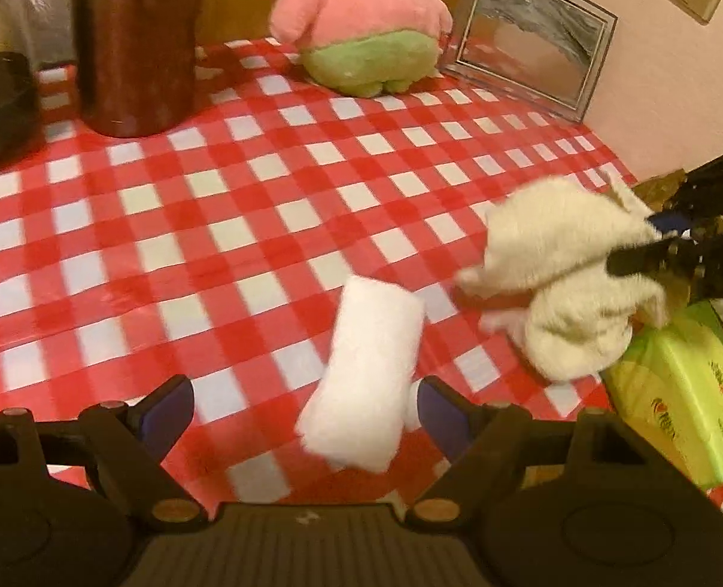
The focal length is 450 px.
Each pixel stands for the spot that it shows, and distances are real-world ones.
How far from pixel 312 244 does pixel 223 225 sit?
0.067 m

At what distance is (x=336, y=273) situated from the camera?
0.314m

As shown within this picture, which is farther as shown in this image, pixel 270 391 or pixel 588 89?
pixel 588 89

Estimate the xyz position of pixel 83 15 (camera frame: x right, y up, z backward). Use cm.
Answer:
(-20.1, 20.9, -23.8)

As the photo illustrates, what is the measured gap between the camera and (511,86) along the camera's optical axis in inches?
20.76

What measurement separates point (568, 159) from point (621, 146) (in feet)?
0.471

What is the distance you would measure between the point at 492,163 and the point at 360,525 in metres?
0.439

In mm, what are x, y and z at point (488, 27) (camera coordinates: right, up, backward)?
(170, 330, -476)

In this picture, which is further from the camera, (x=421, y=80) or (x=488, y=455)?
(x=421, y=80)

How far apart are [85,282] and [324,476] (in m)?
0.193

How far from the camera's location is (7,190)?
0.264 meters

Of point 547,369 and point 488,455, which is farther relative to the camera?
point 547,369

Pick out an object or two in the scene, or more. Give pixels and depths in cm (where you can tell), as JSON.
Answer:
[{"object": "brown canister", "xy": [139, 16], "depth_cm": 25.3}, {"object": "rolled white cloth", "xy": [367, 369], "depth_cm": 25.9}, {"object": "red-checked tablecloth", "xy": [199, 231], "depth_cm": 30.1}, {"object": "pink star plush", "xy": [361, 16], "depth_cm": 35.9}, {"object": "green tissue pack", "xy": [690, 393]}]

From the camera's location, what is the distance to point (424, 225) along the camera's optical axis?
361mm

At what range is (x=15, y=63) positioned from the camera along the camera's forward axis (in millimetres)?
245

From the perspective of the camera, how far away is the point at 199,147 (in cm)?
34.5

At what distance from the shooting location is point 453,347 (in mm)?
305

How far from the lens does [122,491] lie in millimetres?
60
